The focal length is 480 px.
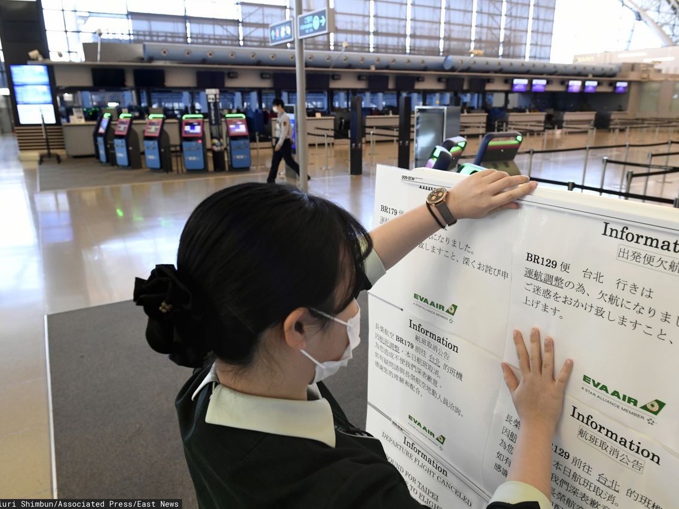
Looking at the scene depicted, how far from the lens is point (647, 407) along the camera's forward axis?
869 mm

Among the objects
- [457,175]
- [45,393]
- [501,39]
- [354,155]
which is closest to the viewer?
[457,175]

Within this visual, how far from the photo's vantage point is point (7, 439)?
2.40 meters

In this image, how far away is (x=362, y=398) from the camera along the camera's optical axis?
8.81 feet

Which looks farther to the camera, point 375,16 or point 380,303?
point 375,16

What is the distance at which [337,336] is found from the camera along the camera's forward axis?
0.92 metres

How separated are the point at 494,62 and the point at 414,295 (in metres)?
20.9

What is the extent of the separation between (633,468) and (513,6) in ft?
104

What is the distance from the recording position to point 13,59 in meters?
14.2

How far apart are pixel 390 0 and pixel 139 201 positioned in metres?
21.0

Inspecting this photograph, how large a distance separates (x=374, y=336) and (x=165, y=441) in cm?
134

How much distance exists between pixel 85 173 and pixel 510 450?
37.1 feet

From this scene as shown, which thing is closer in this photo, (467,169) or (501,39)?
(467,169)

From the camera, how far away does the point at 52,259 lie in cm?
499

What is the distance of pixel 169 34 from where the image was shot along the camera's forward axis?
21.0m

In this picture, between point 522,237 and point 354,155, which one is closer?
point 522,237

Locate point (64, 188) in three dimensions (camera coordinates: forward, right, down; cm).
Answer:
(879, -492, -118)

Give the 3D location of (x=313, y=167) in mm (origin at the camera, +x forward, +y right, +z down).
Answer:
(11454, -618, -2058)

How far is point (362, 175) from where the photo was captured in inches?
401

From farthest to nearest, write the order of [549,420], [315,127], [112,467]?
[315,127], [112,467], [549,420]

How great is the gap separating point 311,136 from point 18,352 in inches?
522

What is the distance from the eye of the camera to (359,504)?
2.51 ft

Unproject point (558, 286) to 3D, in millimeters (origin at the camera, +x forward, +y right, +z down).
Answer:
(1001, 463, 67)
